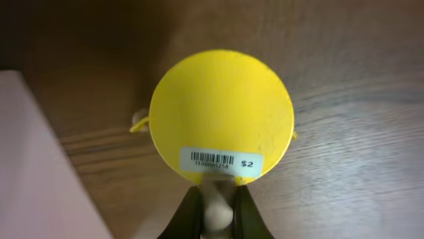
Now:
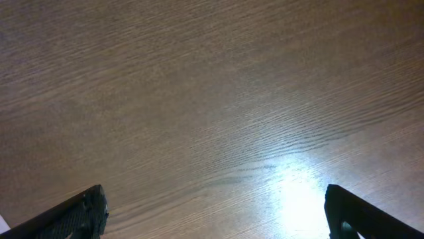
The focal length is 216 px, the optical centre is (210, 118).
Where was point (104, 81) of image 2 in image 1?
out of view
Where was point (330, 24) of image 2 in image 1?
out of view
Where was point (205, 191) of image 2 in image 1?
[345, 107]
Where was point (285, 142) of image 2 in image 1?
out of view
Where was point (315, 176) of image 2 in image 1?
out of view
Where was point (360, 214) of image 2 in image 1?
on the gripper
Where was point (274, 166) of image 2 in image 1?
out of view
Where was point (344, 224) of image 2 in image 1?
on the gripper
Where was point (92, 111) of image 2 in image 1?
out of view
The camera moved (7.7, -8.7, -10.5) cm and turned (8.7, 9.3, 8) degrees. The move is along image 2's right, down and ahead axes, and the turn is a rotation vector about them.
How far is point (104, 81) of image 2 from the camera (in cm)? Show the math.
Match in image 1: out of view, so can't triangulate
Depth ≈ 23.2 cm
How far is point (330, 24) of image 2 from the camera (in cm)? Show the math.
Match in image 1: out of view, so can't triangulate
Depth ≈ 25.7 cm
